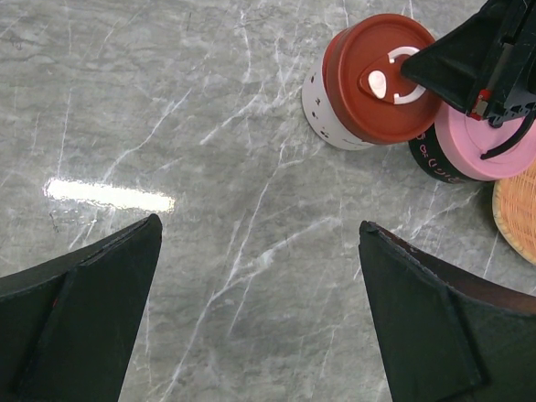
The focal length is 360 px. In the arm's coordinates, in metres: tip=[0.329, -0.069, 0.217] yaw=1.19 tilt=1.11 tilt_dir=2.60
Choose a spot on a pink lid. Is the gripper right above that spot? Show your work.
Pink lid: pixel (485, 146)
Spot straight below the gripper: (199, 243)
Offset right in the picture ≈ 0.277 m
Offset up in the picture ≈ 0.104 m
Picture right, in the arm's axes = (cos(yaw), sin(yaw)) = (cos(1.19), sin(1.19)) = (0.372, 0.928)
Picture up, in the arm's axes = (-sin(yaw), cos(yaw)) = (-0.928, 0.372)
Move = offset right · picture right + offset up · picture up = 0.277 · (0.372, 0.928) + 0.104 · (-0.928, 0.372) = (0.007, 0.296) m
New position = tip + move = (0.329, -0.069) + (0.007, 0.296) = (0.336, 0.227) m
Distance to move = √(0.007² + 0.296²) = 0.296 m
Lined up (within 0.02 m)? 0.296 ≥ 0.02, so no
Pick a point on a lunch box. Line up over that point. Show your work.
Lunch box: pixel (326, 113)
Spot straight below the gripper: (199, 243)
Offset right in the picture ≈ 0.106 m
Offset up in the picture ≈ 0.125 m
Picture right, in the arm's axes = (cos(yaw), sin(yaw)) = (cos(1.19), sin(1.19)) = (0.372, 0.928)
Picture up, in the arm's axes = (-sin(yaw), cos(yaw)) = (-0.928, 0.372)
Move = offset right · picture right + offset up · picture up = 0.106 · (0.372, 0.928) + 0.125 · (-0.928, 0.372) = (-0.077, 0.145) m
New position = tip + move = (0.329, -0.069) + (-0.077, 0.145) = (0.252, 0.076) m
Distance to move = √((-0.077)² + 0.145²) = 0.164 m
Lined up before the move (within 0.02 m)? 0.164 ≥ 0.02, so no
